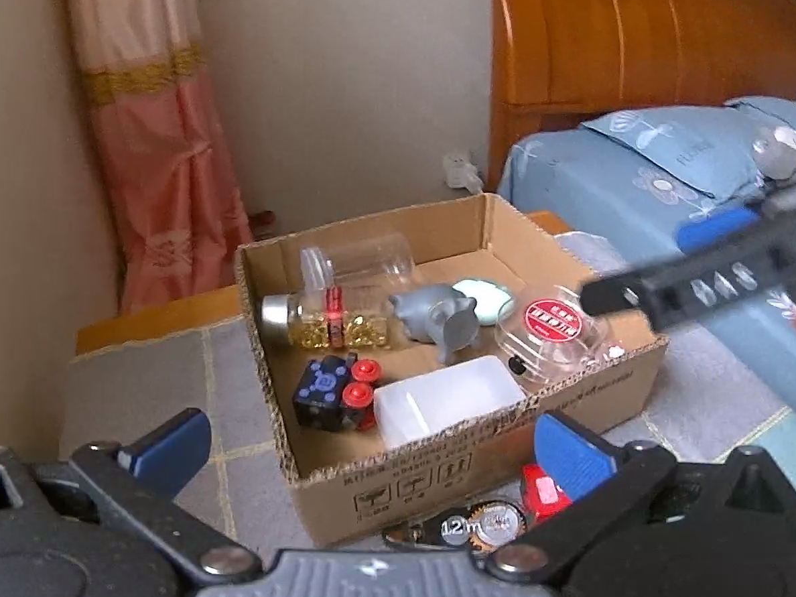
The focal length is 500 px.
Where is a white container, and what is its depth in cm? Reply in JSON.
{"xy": [447, 409], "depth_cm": 28.0}
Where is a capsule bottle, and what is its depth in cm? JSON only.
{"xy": [326, 319], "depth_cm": 36.4}
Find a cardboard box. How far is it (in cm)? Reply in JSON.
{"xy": [594, 390], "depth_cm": 27.2}
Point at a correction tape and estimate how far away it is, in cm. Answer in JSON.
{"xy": [463, 527], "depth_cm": 26.4}
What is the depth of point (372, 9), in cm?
104.5
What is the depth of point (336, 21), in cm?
103.8
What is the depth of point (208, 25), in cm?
94.9
